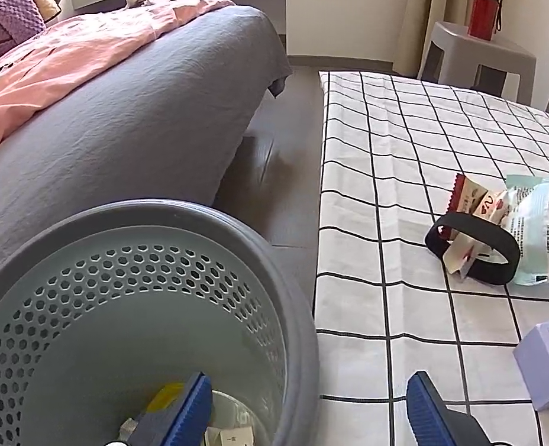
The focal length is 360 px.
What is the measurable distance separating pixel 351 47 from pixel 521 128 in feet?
5.322

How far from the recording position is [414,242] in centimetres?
24.6

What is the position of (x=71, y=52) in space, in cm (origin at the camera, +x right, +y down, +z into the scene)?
(-33.9, -30.2, 49.5)

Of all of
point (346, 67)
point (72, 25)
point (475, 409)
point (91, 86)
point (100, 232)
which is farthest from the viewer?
point (346, 67)

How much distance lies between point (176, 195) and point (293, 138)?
0.854 metres

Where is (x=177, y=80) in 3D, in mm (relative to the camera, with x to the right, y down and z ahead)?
(-155, -232, 540)

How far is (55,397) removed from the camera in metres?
0.264

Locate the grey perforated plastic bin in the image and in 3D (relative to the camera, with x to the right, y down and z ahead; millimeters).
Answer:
(83,295), at (-170, 56, 286)

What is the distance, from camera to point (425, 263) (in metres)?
0.232

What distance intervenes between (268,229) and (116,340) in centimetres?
65.7

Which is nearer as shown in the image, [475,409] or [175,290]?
[475,409]

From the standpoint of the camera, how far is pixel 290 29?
5.898 feet

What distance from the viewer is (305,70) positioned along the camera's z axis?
1.891 meters

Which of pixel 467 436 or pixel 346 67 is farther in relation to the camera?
pixel 346 67

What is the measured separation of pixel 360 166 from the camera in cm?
31.1

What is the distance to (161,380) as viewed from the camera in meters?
0.377

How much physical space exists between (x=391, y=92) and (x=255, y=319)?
1.213ft

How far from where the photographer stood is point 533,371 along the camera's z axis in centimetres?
15.4
